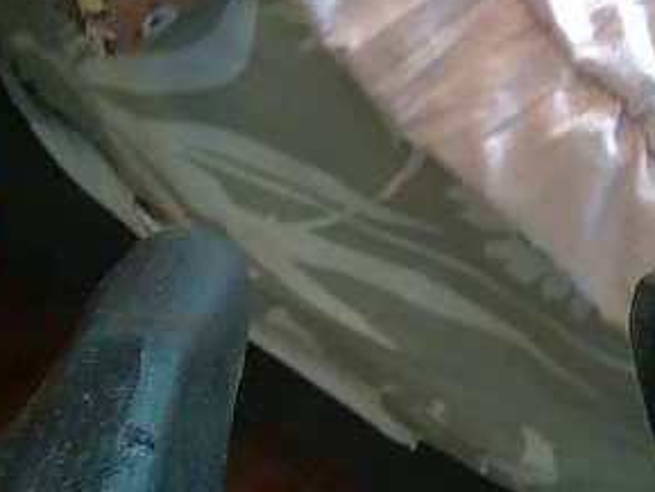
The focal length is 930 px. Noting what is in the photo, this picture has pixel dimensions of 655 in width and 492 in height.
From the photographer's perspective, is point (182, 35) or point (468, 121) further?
point (182, 35)

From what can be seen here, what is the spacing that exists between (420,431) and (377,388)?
3.3 centimetres

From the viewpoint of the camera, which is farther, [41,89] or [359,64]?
[41,89]

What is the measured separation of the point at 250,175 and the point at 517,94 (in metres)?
0.131

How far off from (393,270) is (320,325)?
5.9cm

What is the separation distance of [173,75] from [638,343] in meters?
0.282

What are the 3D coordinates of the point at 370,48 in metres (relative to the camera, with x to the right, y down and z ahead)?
(0.013, -0.063, 0.291)

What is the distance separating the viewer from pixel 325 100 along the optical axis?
330 mm

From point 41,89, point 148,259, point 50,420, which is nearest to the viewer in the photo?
point 50,420

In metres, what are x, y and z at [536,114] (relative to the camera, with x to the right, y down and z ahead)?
(0.063, -0.041, 0.280)

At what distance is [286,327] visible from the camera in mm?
435

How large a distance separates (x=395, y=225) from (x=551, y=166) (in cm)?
8.9

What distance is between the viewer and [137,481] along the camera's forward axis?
0.061m

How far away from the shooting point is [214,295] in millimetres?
85

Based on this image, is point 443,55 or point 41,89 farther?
point 41,89

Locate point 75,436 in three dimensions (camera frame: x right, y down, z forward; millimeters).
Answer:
(-17, 13, 63)

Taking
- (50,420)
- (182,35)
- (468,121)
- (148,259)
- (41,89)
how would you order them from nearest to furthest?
(50,420)
(148,259)
(468,121)
(182,35)
(41,89)

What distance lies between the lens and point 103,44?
31.2 cm

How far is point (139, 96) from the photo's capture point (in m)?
0.374

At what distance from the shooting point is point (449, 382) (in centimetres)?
39.9

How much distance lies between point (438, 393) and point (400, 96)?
16.3cm

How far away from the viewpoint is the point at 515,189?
0.282 metres

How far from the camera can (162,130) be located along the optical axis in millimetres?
383
